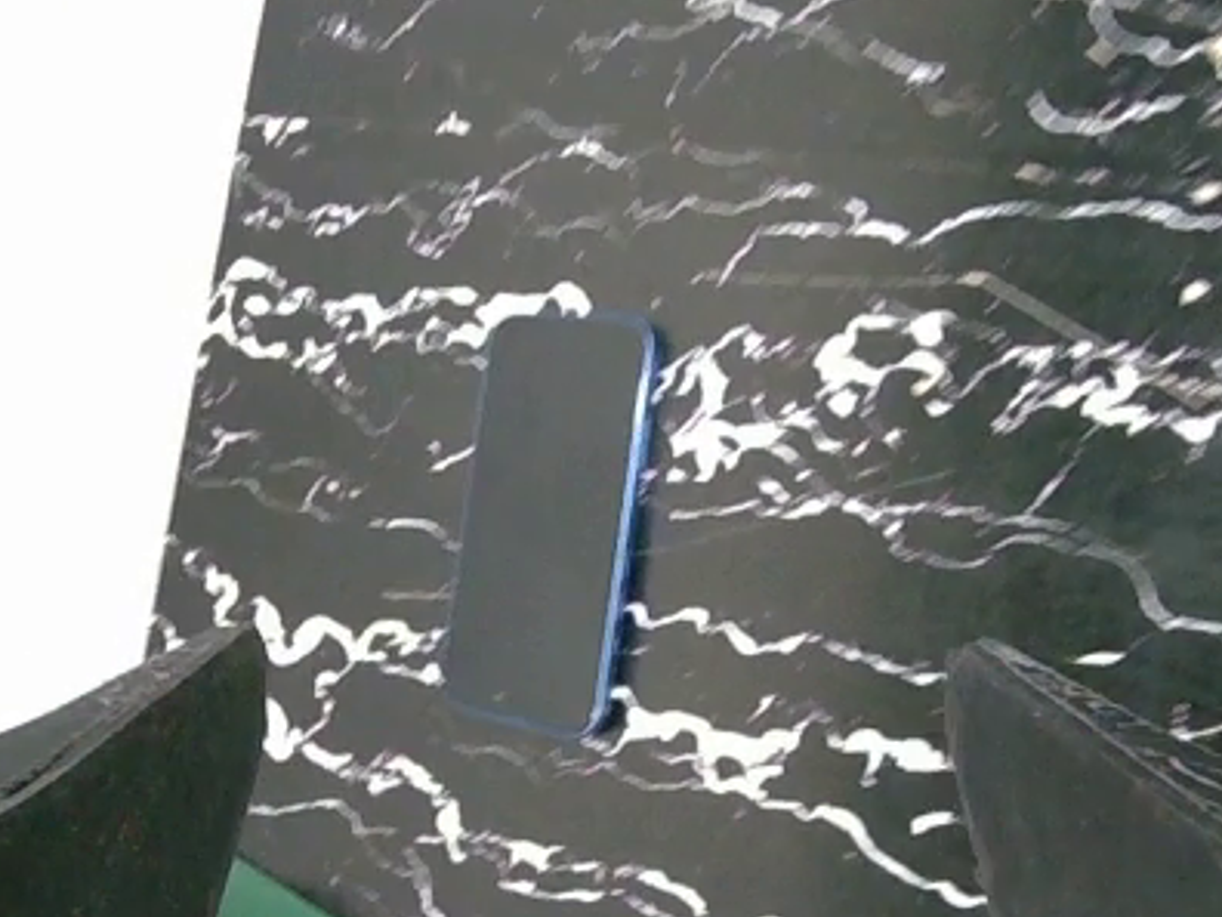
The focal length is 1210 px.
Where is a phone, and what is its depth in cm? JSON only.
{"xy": [566, 390], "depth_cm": 42.8}
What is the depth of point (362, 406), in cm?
49.4
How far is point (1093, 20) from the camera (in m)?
0.340
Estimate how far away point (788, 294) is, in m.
0.389
